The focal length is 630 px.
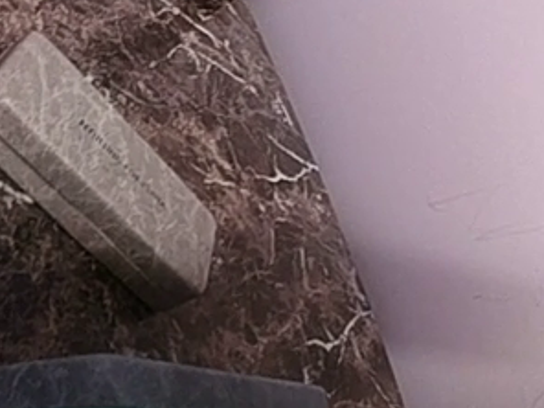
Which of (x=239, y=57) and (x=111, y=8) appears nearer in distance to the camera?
(x=111, y=8)

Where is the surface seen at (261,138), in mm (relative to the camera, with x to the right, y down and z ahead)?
(-9, -63, 613)

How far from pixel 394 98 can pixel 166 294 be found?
0.521 m

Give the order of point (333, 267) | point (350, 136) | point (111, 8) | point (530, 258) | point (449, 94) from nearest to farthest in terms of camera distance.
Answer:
point (111, 8) < point (333, 267) < point (530, 258) < point (449, 94) < point (350, 136)

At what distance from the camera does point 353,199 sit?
0.783 metres

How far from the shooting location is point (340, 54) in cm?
81.2

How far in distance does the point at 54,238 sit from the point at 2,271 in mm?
43

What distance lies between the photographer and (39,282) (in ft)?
0.913

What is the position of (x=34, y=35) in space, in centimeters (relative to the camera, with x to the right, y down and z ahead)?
(-11.8, -8.8, 29.8)

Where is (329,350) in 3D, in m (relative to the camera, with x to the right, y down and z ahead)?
(0.052, 0.127, 0.542)

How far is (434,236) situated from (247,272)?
34.2 cm

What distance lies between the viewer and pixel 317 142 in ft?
2.668

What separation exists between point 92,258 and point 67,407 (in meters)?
0.154

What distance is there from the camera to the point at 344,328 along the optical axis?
1.957 feet

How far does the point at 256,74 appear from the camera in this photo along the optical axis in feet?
2.263

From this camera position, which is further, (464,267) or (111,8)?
(464,267)

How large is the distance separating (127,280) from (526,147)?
53.6 centimetres

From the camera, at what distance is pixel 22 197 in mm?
293

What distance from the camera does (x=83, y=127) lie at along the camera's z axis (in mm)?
302

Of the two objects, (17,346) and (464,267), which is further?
(464,267)

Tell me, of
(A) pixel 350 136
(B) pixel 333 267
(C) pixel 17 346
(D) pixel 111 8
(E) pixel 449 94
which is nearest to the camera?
(C) pixel 17 346

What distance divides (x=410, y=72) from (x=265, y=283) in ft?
1.324

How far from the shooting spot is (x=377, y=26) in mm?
793
